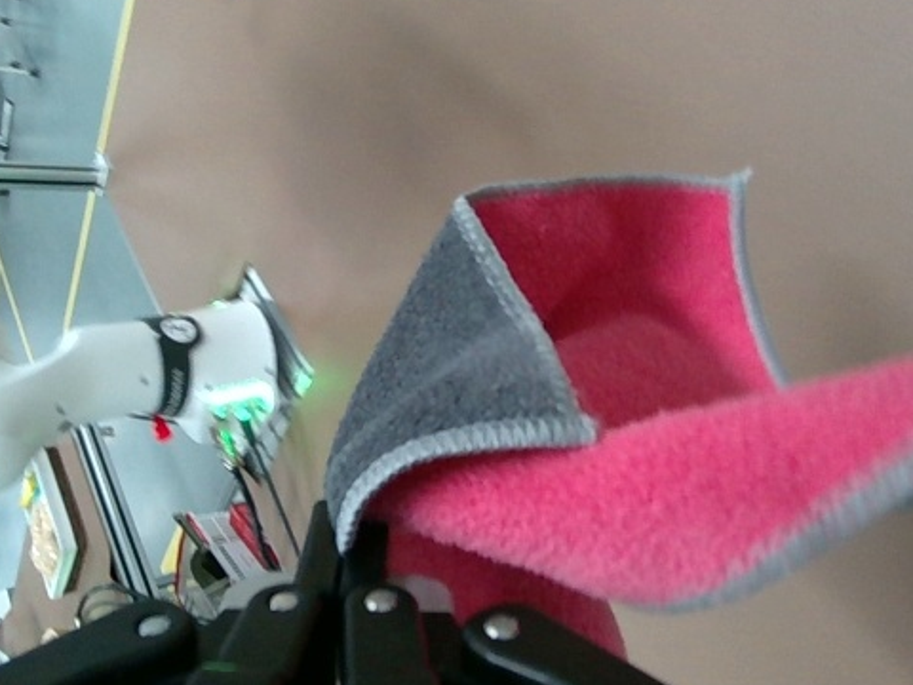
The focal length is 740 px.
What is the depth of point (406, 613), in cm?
11.4
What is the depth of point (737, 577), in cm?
11.1
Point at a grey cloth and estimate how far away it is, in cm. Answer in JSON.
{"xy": [465, 375], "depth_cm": 14.6}
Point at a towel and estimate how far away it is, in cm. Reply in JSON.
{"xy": [575, 432], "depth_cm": 12.8}
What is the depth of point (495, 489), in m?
0.131
